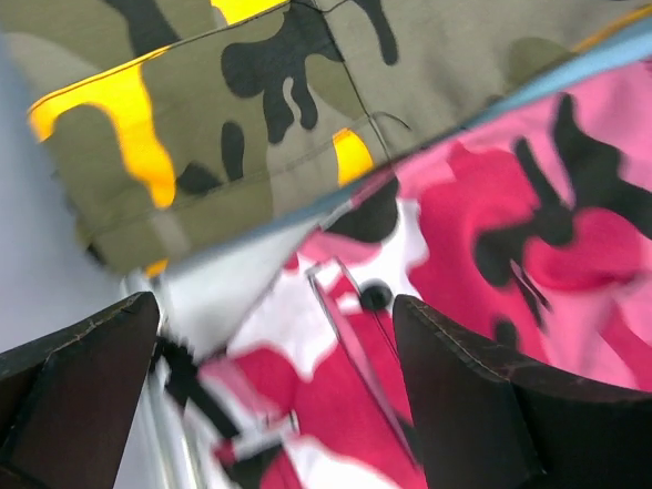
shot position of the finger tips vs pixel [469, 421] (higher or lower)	higher
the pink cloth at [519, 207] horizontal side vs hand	right
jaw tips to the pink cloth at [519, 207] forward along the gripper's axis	82 mm
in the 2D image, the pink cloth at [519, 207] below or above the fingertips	above
